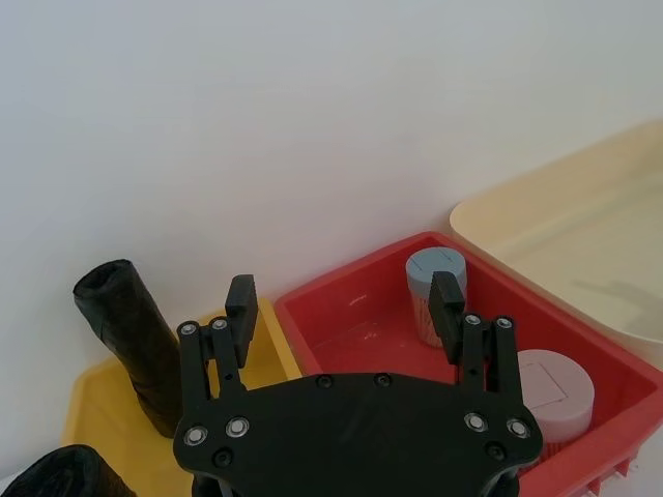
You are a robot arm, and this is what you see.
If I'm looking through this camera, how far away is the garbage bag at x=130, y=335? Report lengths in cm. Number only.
30.7

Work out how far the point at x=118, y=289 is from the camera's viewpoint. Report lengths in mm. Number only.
291

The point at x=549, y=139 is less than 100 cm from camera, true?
Yes.

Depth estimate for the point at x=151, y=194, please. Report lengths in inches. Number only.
12.1

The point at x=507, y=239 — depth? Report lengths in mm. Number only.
490

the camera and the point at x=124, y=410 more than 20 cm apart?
Yes.

